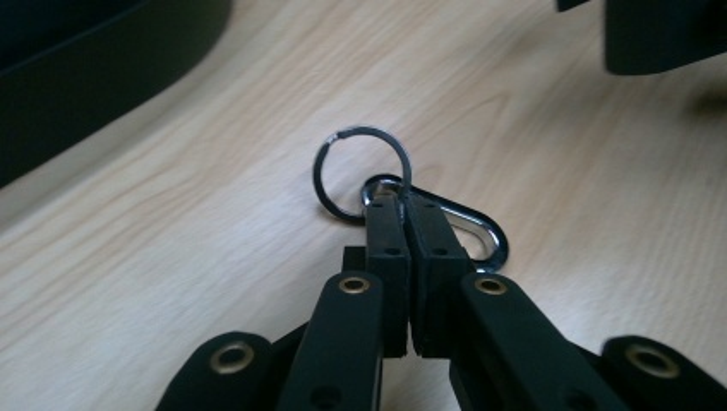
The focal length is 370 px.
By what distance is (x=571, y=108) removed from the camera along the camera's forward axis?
0.150 meters

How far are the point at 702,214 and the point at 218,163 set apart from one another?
0.168 meters

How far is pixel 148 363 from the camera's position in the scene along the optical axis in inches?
3.67

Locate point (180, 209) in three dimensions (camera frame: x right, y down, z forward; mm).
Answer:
(-56, 1, 114)

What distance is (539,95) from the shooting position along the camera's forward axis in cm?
15.2

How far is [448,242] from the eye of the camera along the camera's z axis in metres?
0.077

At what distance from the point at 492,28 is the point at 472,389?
160 millimetres

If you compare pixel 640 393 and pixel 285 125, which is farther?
pixel 285 125

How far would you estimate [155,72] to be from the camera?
128mm

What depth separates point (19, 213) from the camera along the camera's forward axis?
0.109 m

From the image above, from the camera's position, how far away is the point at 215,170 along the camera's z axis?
4.80 inches

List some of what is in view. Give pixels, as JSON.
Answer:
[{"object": "keyring", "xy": [360, 173]}]

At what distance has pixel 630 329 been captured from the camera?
0.354 ft

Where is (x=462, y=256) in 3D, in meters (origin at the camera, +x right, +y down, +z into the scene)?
(0.019, 0.010, 0.072)

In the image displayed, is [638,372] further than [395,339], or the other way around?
[395,339]

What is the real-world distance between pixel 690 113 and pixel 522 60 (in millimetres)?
72

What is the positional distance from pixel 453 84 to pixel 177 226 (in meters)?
0.114
